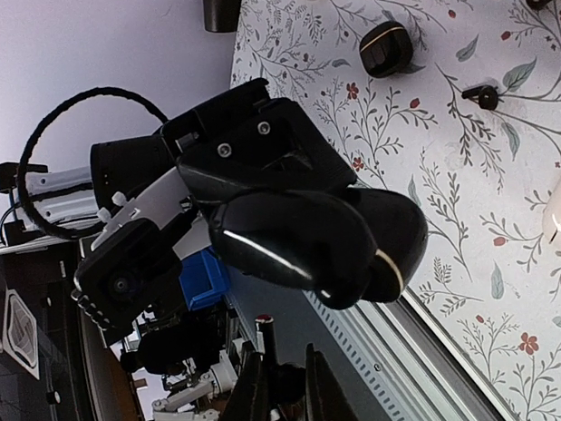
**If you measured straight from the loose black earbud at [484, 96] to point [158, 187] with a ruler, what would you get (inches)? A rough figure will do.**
9 in

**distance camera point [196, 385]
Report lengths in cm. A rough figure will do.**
90 cm

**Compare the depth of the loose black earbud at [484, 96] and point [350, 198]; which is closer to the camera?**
Point [350, 198]

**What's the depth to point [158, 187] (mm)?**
158 mm

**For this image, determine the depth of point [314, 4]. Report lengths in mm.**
319 mm

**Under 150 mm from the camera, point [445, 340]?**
No

